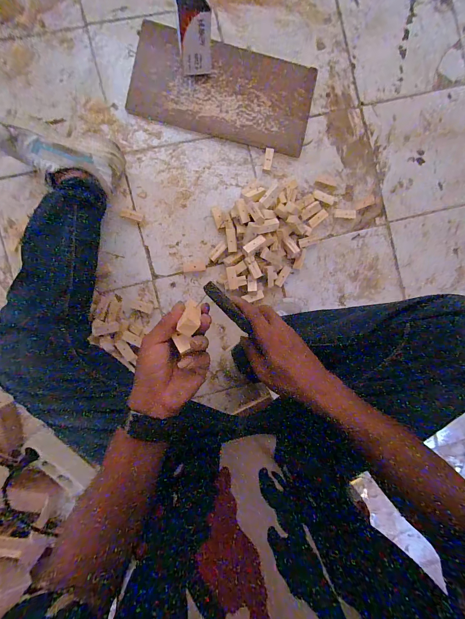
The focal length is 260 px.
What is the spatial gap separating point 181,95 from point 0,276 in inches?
22.81

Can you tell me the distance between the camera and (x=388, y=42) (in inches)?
24.97

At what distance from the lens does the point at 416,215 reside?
66.6 cm

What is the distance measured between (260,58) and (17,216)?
26.00 inches

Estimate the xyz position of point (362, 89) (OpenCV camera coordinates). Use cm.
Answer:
(31.7, -53.7, 64.0)

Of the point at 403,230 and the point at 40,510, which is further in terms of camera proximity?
the point at 403,230

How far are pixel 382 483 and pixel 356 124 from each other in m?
0.746

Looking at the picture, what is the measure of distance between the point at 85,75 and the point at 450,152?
88.6 cm

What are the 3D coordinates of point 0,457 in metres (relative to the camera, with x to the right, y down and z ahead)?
(-0.463, 0.296, 0.524)

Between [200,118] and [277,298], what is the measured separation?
17.70 inches

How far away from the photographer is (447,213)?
26.36 inches

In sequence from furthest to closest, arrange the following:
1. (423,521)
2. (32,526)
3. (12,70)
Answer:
(12,70) → (32,526) → (423,521)

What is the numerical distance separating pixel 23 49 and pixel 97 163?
1.156 ft

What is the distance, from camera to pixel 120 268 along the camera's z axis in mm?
612

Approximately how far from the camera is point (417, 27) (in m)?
0.631

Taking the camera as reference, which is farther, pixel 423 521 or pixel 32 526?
pixel 32 526

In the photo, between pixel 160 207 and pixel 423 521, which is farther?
pixel 160 207

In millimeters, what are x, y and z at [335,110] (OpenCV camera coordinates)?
(249, -480, 634)

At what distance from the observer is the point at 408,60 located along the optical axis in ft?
2.106

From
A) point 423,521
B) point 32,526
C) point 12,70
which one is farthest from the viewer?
point 12,70

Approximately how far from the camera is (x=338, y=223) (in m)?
0.648

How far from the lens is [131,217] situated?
0.609 m

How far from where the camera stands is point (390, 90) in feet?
2.109
